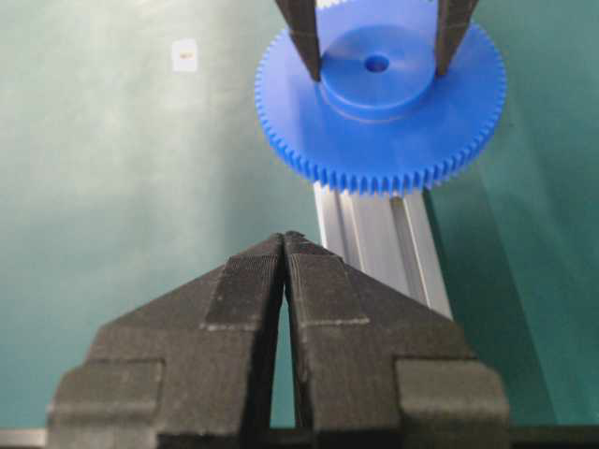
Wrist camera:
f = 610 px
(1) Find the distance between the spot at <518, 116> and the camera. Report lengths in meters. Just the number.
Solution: 0.39
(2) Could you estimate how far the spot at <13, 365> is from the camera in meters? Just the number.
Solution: 0.33
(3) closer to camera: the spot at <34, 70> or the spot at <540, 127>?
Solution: spot at <540, 127>
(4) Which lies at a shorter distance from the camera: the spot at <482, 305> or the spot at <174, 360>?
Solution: spot at <174, 360>
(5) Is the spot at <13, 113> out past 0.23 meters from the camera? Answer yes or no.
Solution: yes
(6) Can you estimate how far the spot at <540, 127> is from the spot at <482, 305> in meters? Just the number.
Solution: 0.13
